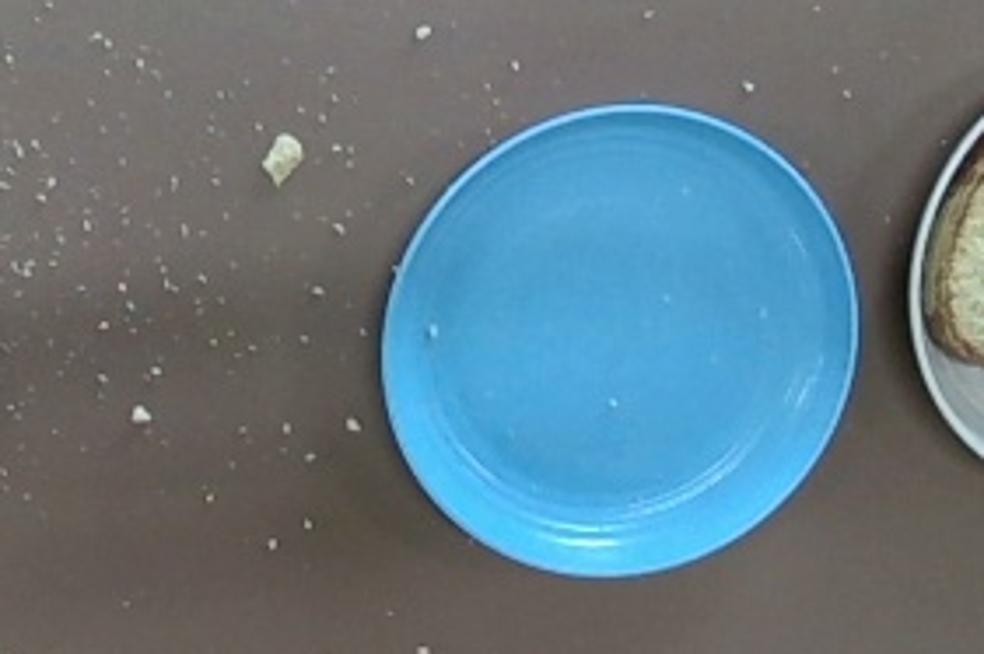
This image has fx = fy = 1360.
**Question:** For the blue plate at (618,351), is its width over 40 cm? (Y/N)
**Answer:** N

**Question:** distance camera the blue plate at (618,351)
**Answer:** 57.2 cm

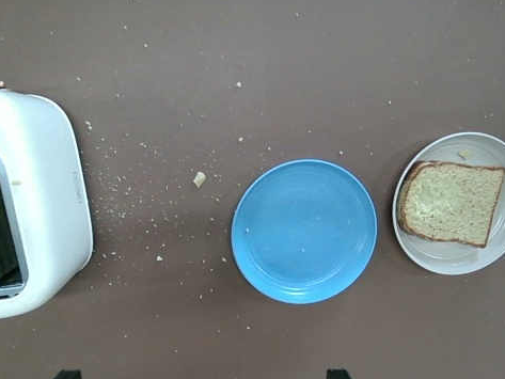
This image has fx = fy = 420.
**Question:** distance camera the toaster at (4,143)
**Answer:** 37.0 cm

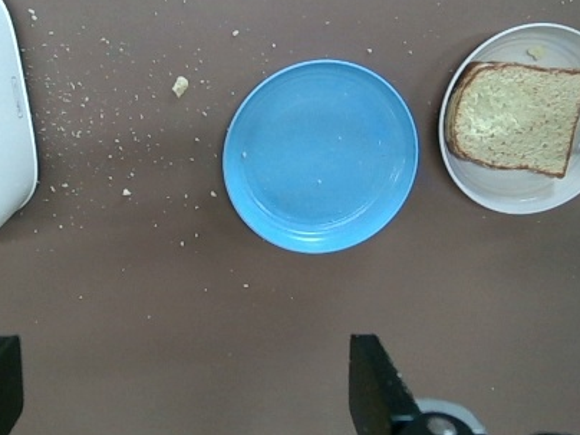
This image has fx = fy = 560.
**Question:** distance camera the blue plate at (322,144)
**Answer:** 57.0 cm

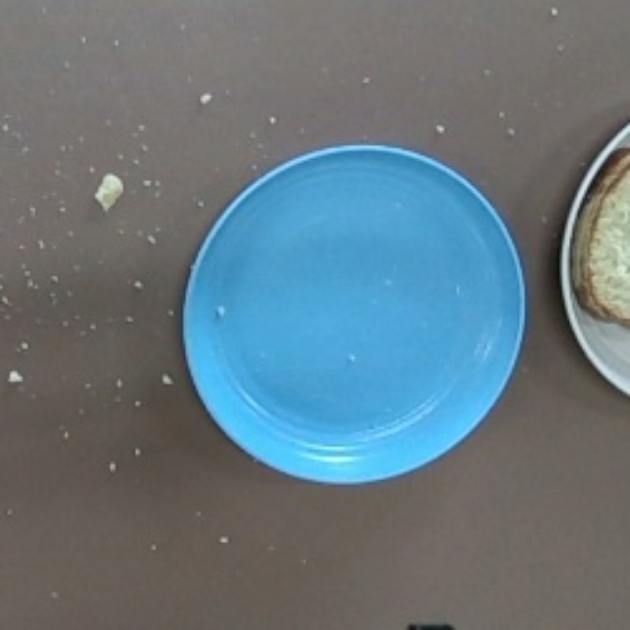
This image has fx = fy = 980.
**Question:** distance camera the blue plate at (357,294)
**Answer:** 57.0 cm

